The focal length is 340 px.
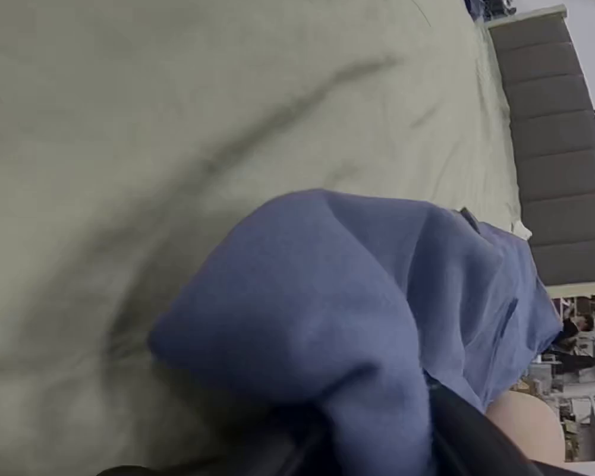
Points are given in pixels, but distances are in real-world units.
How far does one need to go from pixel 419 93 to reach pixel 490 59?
0.92 meters

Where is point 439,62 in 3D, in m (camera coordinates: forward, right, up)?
(0.283, 0.134, 0.176)

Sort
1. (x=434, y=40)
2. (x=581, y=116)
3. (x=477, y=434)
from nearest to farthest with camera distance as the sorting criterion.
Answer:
(x=477, y=434), (x=434, y=40), (x=581, y=116)

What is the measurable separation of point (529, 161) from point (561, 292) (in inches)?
19.19

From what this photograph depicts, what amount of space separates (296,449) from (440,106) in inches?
11.26

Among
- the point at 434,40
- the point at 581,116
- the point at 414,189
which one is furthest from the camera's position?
the point at 581,116

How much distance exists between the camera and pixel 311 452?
0.221ft

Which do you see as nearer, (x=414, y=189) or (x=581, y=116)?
(x=414, y=189)

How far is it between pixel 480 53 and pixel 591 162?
0.64 m

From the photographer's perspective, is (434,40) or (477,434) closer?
(477,434)

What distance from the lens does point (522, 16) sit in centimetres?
99.2

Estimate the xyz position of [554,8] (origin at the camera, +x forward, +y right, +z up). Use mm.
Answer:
(894, 1019, 981)

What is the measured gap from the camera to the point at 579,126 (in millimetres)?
858

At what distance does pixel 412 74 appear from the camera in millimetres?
212

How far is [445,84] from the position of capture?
29.2 cm

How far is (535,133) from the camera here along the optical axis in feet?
3.18

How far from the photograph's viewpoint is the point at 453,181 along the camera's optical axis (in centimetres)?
27.6

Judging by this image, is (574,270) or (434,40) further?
(574,270)

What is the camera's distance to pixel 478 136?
1.368 ft

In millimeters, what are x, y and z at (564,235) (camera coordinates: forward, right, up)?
(889, 888, -1)

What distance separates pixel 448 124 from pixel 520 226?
2.036 ft

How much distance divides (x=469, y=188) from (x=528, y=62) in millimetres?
1149

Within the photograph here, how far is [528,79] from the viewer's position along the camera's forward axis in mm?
983
